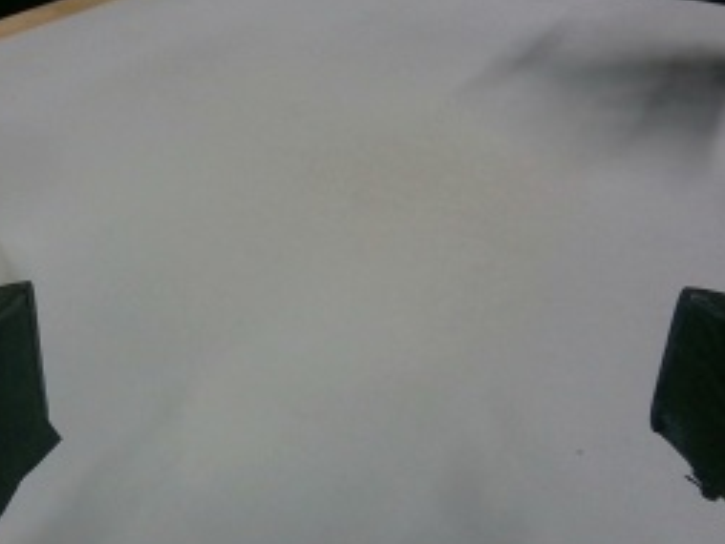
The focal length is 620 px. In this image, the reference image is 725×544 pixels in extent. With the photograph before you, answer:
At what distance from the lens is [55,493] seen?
0.532ft

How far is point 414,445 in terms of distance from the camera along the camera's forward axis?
0.608 feet

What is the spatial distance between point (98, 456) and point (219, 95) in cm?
25.2

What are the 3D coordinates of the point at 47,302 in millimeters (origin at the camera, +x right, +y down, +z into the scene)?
(-118, 11, 220)

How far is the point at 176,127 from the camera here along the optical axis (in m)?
0.333

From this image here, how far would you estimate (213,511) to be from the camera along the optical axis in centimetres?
16.3

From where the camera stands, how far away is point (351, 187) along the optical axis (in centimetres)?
29.5

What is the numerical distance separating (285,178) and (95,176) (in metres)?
0.092

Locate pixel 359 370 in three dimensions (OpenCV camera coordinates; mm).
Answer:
(-2, 33, 207)

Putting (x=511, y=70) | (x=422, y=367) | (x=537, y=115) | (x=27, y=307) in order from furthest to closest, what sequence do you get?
1. (x=511, y=70)
2. (x=537, y=115)
3. (x=422, y=367)
4. (x=27, y=307)

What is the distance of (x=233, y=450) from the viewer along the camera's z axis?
0.178 m

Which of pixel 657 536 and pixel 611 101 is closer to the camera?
pixel 657 536

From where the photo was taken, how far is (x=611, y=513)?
17.4cm

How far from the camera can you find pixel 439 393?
0.662 ft

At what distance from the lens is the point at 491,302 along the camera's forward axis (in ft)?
0.780

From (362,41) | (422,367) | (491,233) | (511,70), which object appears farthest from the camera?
(362,41)

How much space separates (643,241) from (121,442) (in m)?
0.220

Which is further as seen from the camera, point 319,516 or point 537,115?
point 537,115

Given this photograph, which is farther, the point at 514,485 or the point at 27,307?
the point at 514,485

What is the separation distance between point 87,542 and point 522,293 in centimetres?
17.1

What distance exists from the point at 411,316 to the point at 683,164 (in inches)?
7.24

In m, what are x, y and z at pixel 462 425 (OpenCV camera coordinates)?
(0.030, 0.047, 0.193)

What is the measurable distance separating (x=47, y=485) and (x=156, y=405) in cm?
3.9
